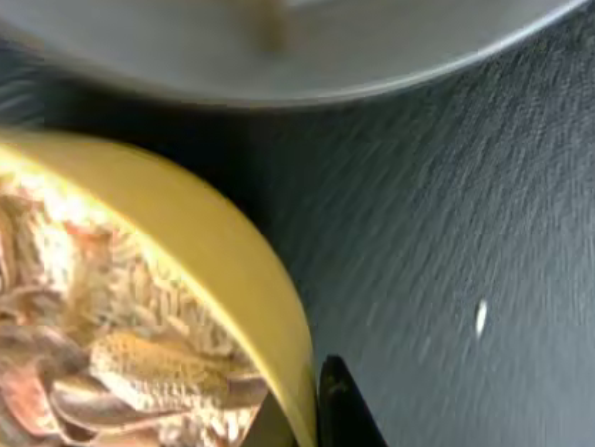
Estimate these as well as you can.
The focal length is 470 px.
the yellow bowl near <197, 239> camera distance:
8.9 centimeters
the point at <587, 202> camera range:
10.6 centimeters
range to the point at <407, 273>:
12.0 centimeters
